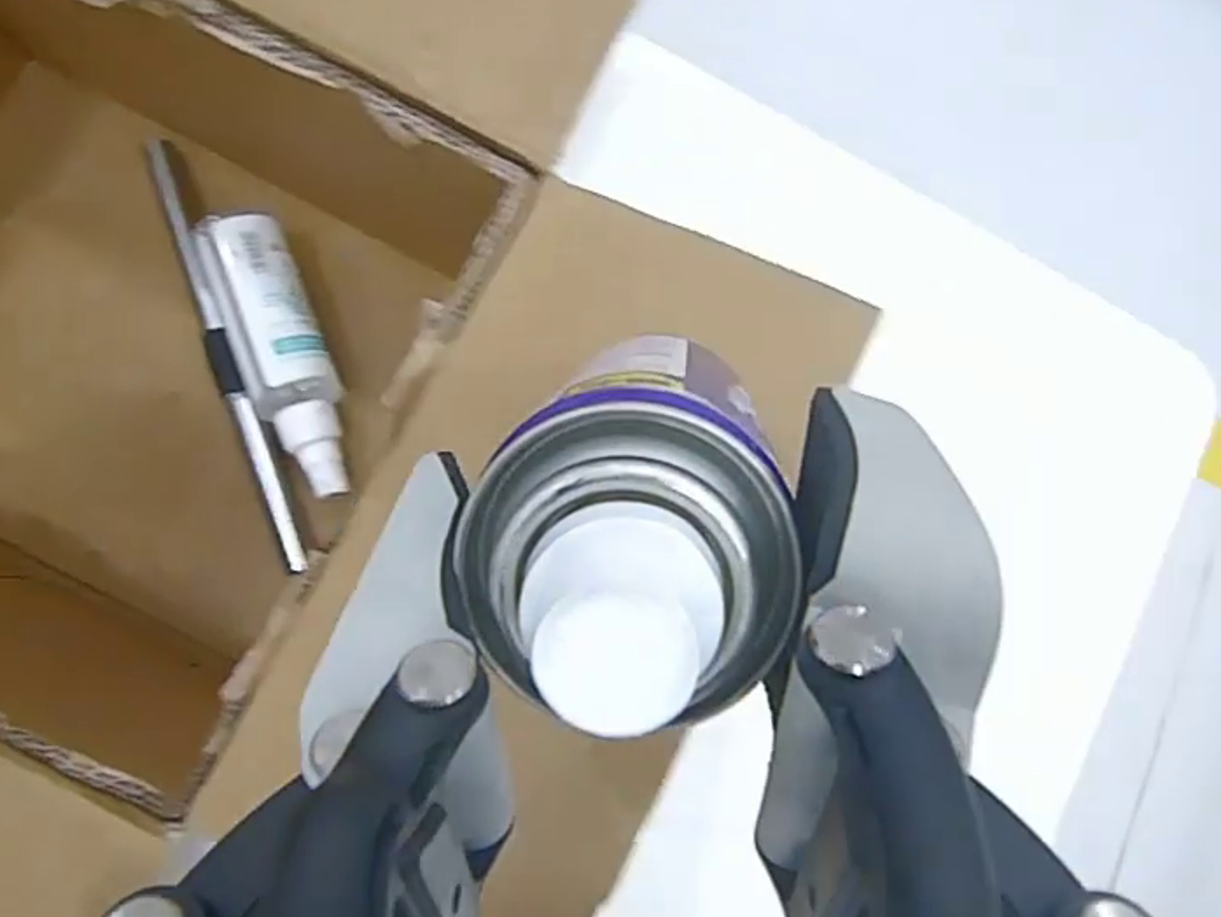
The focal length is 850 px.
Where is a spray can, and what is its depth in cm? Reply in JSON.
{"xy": [623, 503], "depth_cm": 9.6}
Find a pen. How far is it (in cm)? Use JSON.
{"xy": [247, 410], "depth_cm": 39.5}
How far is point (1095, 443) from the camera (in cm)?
47.0
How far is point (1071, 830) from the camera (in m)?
1.020
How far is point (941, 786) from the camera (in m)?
0.076
